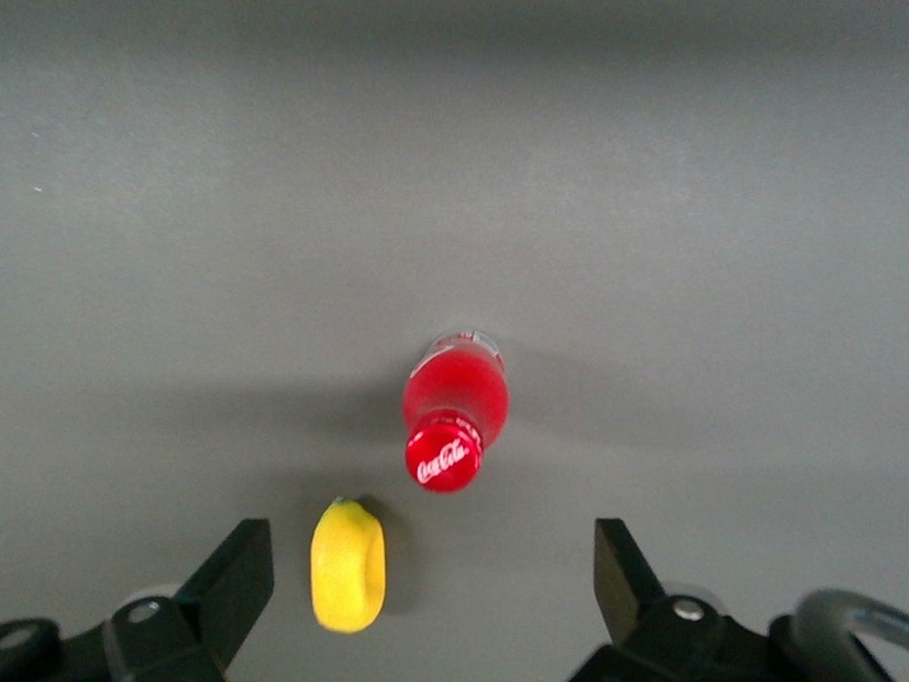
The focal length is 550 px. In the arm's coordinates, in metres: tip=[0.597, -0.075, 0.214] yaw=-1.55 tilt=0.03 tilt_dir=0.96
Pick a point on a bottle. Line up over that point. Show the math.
Bottle: pixel (456, 391)
Spot straight below the gripper: (436, 482)
Gap right in the image ≈ 0.007 m
Gap up in the image ≈ 0.025 m
Image right, in the arm's axes = (cos(yaw), sin(yaw)) = (cos(-1.55), sin(-1.55)) = (0.021, -1.000)
Image up, in the arm's axes = (-sin(yaw), cos(yaw)) = (1.000, 0.021)
Move = gap right * image right + gap up * image up = 0.007 * (0.021, -1.000) + 0.025 * (1.000, 0.021) = (0.025, -0.006) m
New position = tip + move = (0.597, -0.075) + (0.025, -0.006) = (0.622, -0.081) m
Distance to move = sqrt(0.025^2 + (-0.006)^2) = 0.026 m
Lined up before moving (within 0.02 m)? 0.026 >= 0.02, so no
